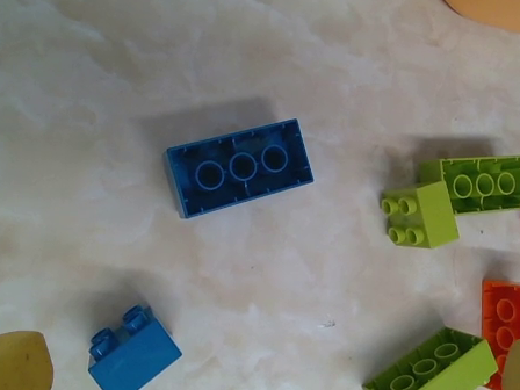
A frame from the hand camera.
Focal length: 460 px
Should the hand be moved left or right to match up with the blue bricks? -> left
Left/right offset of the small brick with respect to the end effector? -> left: 0.056 metres
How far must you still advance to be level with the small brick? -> 0.063 metres
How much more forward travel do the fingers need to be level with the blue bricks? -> 0.126 metres
